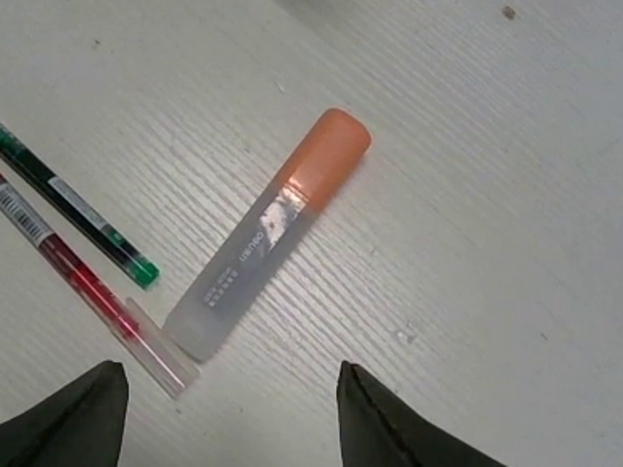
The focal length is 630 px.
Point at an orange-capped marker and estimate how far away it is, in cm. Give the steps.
Location: (334, 145)
Edge pixels: (182, 346), (354, 119)
Apparent size = √((354 - 182)² + (346 - 119)²) = 285 px
Actual size ≈ 11.7 cm
Distance from the camera = focal length · actual size / apparent size = 630 · 11.7 / 285 = 25.9 cm
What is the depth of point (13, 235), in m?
0.26
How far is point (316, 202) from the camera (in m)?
0.26
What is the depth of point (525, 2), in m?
0.29
